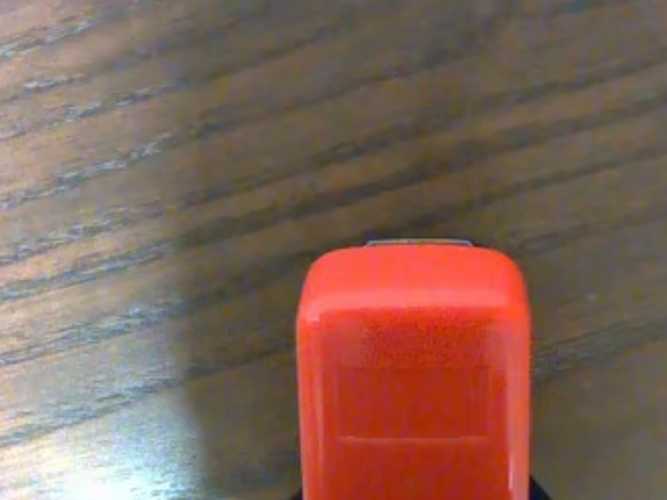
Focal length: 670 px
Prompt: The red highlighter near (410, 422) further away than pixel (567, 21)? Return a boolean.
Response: False

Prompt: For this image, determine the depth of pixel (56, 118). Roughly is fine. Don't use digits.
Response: Ninety-seven millimetres.

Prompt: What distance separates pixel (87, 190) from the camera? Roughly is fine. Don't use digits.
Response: Ninety-eight millimetres.

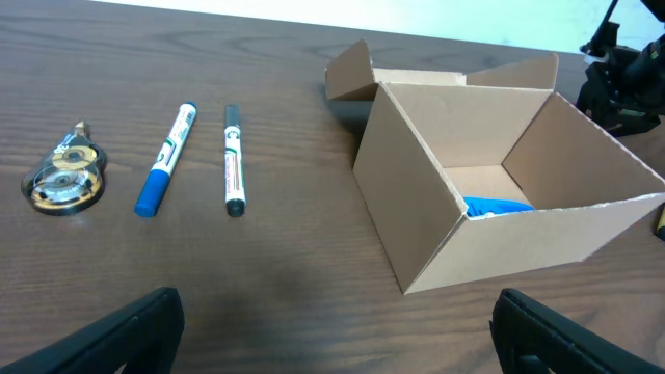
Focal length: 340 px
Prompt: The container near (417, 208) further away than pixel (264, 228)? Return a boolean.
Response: False

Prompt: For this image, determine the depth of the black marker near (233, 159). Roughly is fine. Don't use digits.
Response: Two hundred ninety-two millimetres.

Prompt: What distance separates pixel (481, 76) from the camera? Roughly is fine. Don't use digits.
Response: Four hundred eight millimetres.

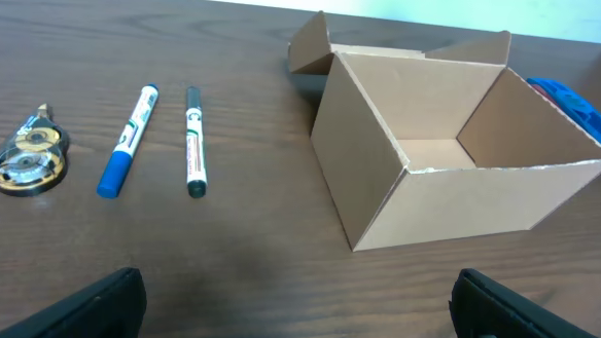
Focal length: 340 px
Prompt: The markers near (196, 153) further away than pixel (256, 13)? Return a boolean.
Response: False

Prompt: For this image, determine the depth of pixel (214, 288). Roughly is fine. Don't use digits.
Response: Two hundred twenty-four millimetres.

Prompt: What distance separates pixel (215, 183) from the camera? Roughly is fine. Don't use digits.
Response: Two hundred eighty-five millimetres.

